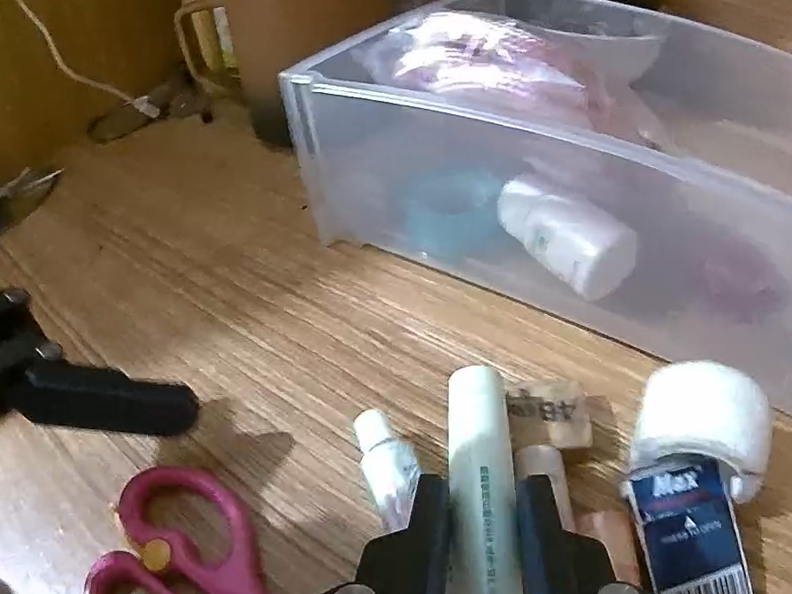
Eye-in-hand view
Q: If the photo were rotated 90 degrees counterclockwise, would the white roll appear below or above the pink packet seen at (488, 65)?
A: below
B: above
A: B
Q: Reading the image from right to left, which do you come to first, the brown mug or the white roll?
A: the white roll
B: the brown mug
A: A
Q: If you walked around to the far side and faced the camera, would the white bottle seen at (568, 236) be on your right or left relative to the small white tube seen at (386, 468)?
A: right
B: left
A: B
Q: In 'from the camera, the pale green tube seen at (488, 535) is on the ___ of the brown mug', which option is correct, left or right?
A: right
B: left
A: A
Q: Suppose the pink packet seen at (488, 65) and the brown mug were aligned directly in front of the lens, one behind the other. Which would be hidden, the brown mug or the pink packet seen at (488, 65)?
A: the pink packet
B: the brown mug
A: B
